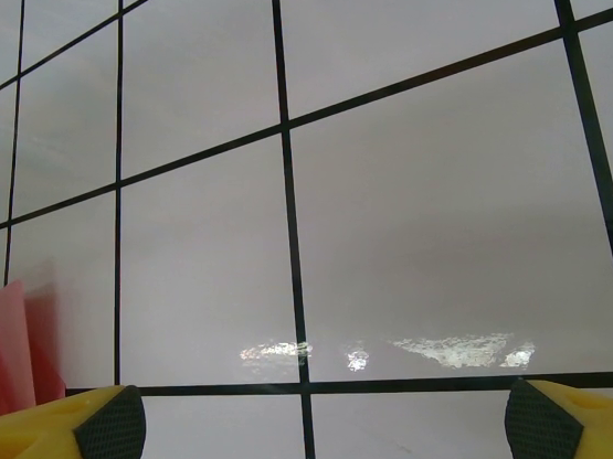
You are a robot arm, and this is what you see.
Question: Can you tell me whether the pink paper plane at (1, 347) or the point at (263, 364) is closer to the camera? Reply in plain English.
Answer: The point at (263, 364) is closer.

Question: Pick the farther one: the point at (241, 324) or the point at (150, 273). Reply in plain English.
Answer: The point at (150, 273) is the more distant one.

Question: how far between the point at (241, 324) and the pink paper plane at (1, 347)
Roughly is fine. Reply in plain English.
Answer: Estimated: 16 centimetres.

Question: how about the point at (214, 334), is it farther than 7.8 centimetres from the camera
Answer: Yes.

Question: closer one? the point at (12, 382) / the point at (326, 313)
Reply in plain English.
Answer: The point at (326, 313) sits closer.

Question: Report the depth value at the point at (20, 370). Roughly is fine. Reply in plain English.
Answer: The depth is 22 centimetres.

